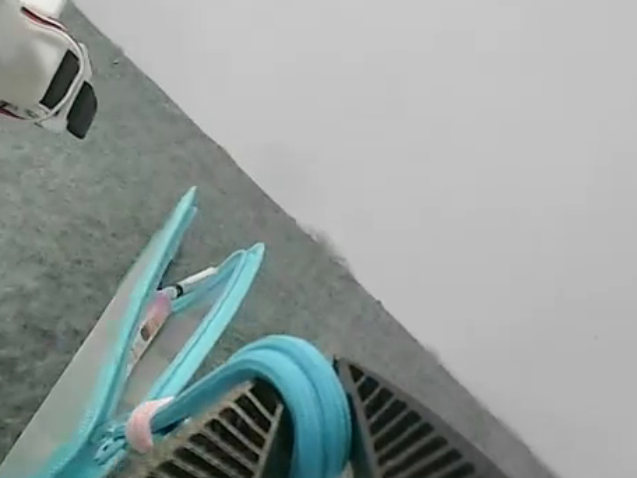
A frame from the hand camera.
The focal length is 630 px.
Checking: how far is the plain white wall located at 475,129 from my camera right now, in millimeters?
551 millimeters.
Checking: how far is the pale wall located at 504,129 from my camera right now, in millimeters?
538 millimeters.
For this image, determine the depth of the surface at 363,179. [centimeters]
61.7 centimeters.
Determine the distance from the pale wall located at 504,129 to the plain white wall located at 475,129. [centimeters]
2.6 centimeters.
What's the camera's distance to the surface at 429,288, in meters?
0.616 meters.
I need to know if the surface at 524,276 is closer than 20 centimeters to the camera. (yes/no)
No.
